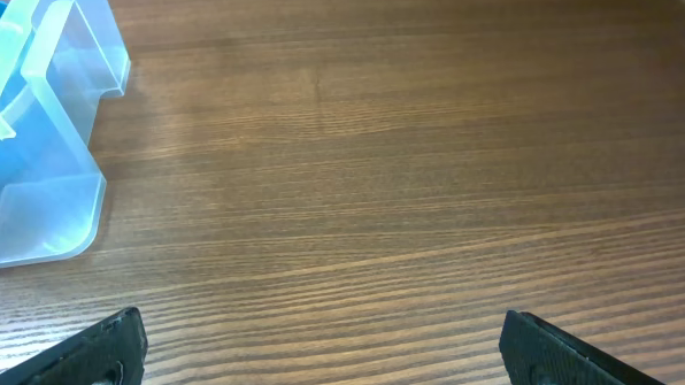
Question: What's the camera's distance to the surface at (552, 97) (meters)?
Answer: 0.373 meters

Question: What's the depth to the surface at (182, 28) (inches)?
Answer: 16.4 inches

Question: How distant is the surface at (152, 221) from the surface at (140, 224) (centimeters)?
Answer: 0.9 centimeters

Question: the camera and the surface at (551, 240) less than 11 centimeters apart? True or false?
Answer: false

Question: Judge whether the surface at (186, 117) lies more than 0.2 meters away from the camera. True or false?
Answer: true

